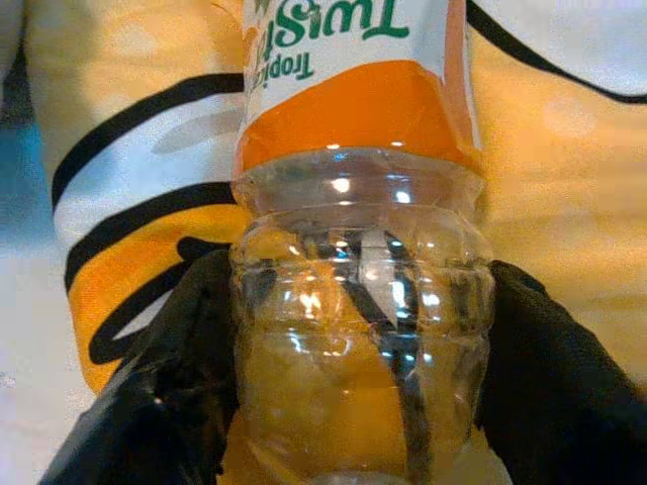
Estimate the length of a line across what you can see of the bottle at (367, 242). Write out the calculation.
Physical size ~ 4.7 cm
Edges: (239, 242), (485, 242)
Size in the image = 485 - 239 = 246 px
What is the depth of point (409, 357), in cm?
6.8
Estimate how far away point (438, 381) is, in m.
0.07
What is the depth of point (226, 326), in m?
0.07
